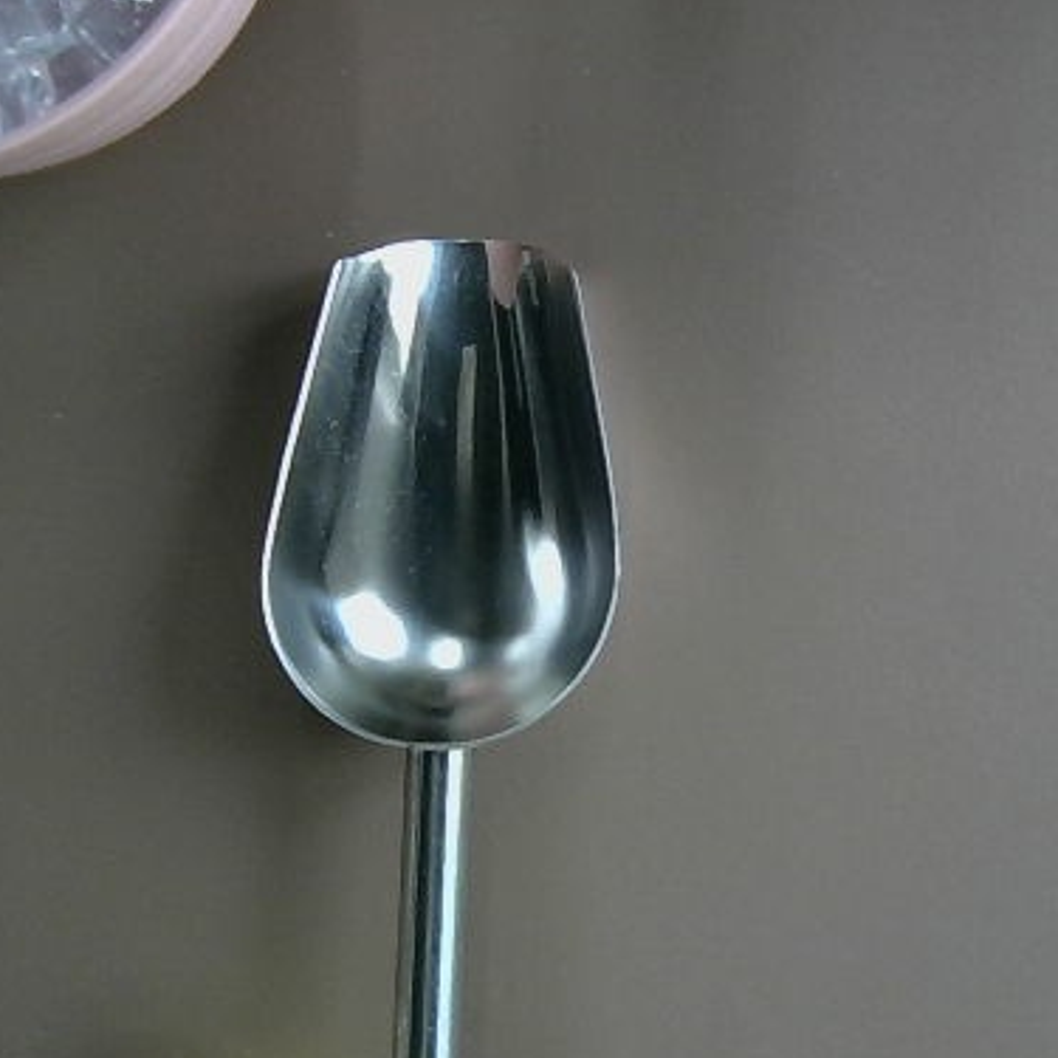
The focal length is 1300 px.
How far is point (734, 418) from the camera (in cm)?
38.9
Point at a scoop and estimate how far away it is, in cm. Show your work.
Pixel: (438, 503)
Edges: (286, 671), (582, 671)
Span in the image = 582 − 286 = 296 px
True span ≈ 8.0 cm
Depth = focal length × true span / span in the image = 1300 × 8.0 / 296 = 35.1 cm
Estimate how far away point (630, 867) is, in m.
0.40
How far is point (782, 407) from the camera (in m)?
0.39
